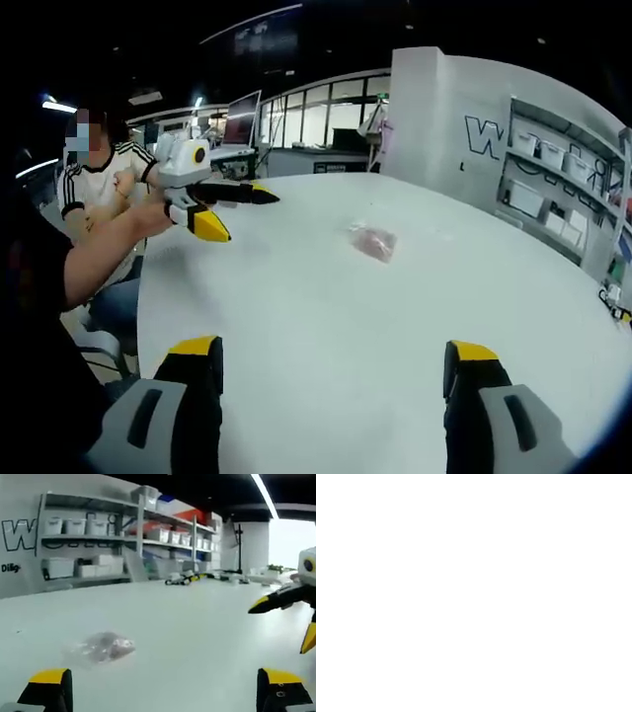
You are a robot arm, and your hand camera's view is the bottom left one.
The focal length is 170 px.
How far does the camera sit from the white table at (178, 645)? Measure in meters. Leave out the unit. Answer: 0.341
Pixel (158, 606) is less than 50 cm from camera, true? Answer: No
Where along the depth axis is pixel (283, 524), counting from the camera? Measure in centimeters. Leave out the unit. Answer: 437.8
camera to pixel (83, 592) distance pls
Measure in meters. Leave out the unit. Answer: 0.936
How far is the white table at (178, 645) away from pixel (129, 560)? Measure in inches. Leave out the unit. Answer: 63.6
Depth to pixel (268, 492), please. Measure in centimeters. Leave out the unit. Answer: 266.5
